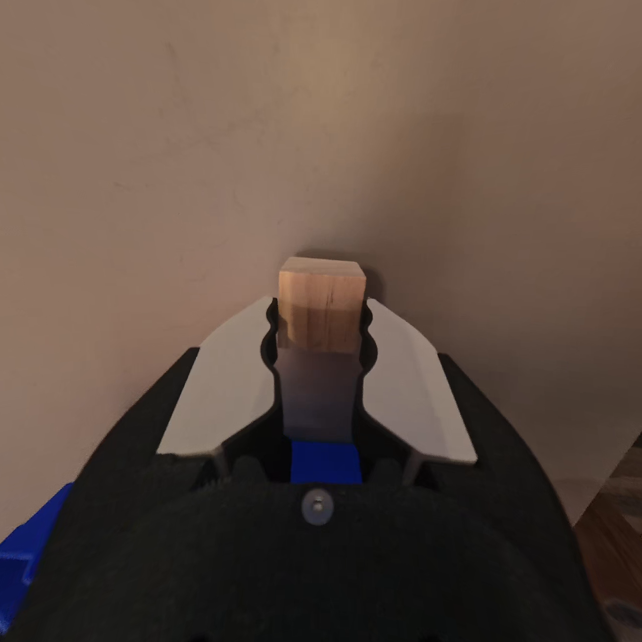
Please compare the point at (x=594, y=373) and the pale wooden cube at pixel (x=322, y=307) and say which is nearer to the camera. The pale wooden cube at pixel (x=322, y=307)
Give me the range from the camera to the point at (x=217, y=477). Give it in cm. Approximately 6.4 cm
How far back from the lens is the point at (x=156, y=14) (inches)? Approximately 4.8 in
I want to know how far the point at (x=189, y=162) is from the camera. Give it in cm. Approximately 14.6 cm
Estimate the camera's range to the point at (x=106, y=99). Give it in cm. Approximately 13.6 cm
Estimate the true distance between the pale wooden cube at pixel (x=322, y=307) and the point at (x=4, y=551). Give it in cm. Approximately 20.4 cm
